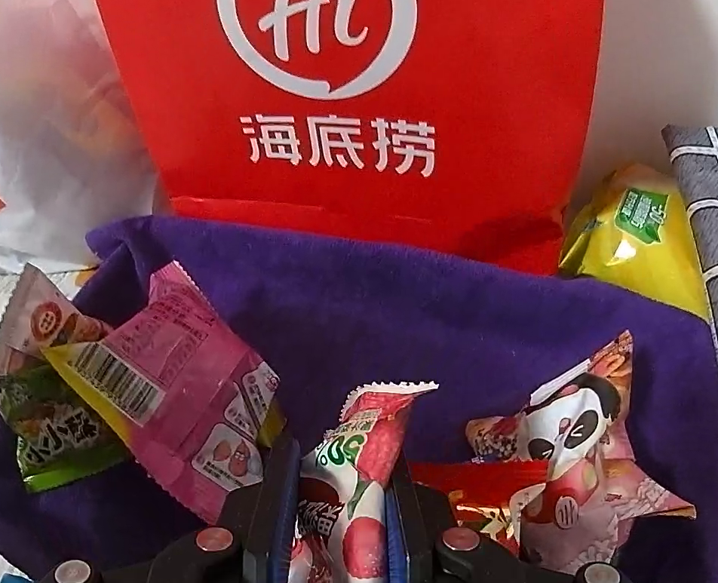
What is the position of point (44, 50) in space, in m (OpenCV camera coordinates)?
(-0.183, -0.150, 0.202)

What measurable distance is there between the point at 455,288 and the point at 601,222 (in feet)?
0.294

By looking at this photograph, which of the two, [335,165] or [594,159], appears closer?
[335,165]

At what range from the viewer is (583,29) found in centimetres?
13.8

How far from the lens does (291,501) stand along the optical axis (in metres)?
0.092

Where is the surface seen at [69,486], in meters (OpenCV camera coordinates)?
(-0.140, 0.092, 0.178)

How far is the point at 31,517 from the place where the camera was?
160 mm

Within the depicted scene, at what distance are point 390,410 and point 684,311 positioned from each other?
174mm

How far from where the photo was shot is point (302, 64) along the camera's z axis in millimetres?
180

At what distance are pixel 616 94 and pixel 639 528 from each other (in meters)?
0.241

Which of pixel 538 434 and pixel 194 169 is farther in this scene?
pixel 194 169

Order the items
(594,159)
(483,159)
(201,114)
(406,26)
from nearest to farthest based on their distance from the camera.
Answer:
(406,26) → (483,159) → (201,114) → (594,159)

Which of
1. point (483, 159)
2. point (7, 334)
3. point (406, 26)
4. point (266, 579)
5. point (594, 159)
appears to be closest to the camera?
point (266, 579)

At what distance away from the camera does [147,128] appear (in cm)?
22.8

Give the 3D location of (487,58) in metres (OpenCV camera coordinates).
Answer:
(0.049, -0.090, 0.157)

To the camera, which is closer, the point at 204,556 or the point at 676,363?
the point at 204,556

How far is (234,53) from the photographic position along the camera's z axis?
18.2cm

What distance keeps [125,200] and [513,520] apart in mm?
281

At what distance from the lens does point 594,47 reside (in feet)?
0.468

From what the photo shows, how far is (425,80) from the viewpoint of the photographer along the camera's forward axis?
17.1 cm

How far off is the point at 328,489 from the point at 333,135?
0.156m

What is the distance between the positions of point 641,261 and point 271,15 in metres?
0.208

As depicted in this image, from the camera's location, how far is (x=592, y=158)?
0.890ft
